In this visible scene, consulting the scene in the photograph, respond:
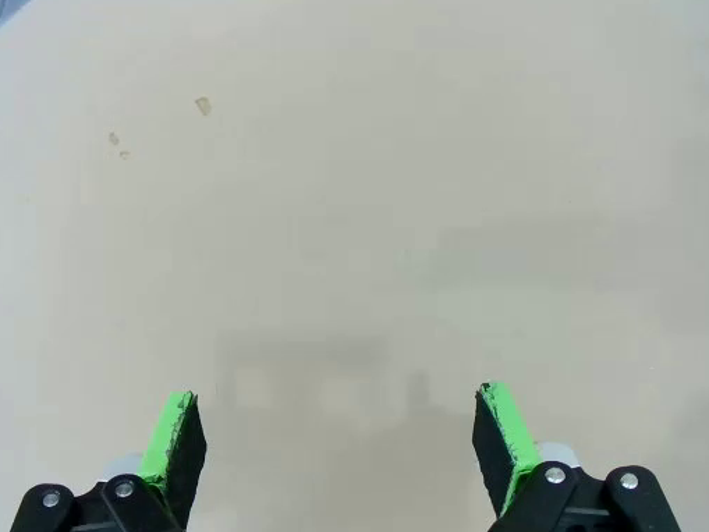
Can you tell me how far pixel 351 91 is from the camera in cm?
27.4

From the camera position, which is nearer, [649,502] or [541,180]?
[649,502]

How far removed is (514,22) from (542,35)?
0.061 feet

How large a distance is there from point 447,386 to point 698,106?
0.778 feet

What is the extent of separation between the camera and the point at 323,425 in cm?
24.8

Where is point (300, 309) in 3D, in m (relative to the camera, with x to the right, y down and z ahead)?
(-0.028, 0.023, 0.259)

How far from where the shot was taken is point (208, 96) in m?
0.281

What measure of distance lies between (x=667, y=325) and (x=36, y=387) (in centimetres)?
37.5

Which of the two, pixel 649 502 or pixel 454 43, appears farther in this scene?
pixel 454 43

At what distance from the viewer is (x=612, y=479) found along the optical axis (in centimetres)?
9.3

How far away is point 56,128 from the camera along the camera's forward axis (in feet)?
0.942

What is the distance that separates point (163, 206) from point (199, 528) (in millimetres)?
183

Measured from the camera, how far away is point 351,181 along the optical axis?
266 millimetres

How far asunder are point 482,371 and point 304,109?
0.173m

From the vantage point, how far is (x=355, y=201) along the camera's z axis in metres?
0.265

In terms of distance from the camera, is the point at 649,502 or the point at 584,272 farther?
the point at 584,272

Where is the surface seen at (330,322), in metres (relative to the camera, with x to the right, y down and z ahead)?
(-0.012, 0.029, 0.256)

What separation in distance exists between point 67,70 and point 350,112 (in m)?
0.204

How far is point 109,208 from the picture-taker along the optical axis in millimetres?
276

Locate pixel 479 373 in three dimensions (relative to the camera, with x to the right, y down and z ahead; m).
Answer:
(0.064, 0.054, 0.246)

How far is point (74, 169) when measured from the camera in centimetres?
28.2
